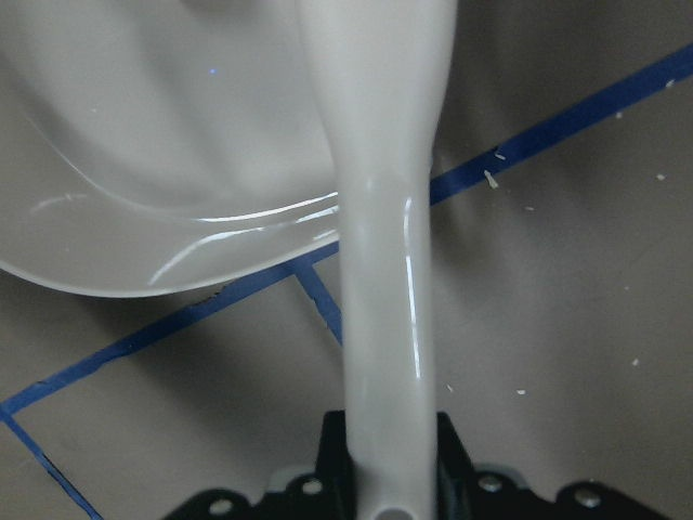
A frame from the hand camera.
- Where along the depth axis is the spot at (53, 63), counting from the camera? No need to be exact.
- About 21 centimetres
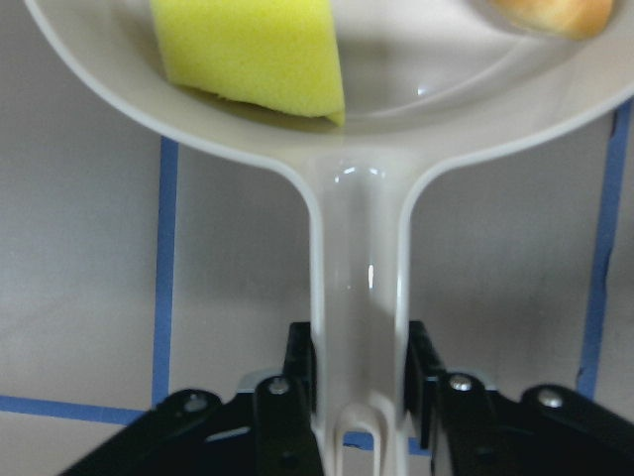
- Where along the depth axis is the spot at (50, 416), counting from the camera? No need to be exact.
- About 27 centimetres
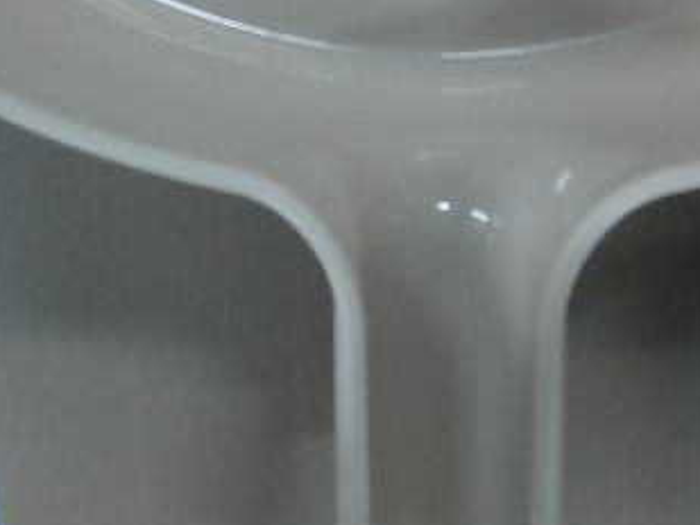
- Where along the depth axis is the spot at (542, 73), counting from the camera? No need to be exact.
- About 19 centimetres
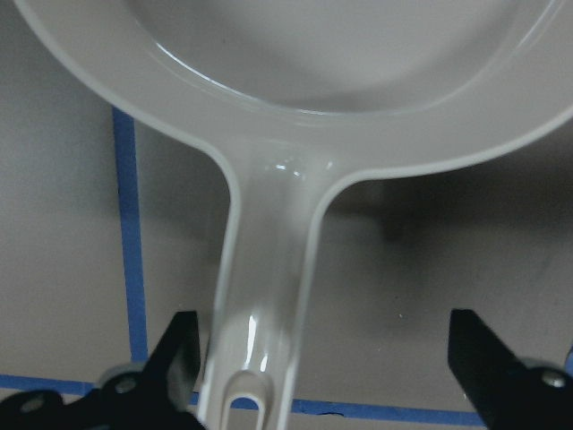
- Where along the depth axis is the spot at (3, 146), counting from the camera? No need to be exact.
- About 20 centimetres
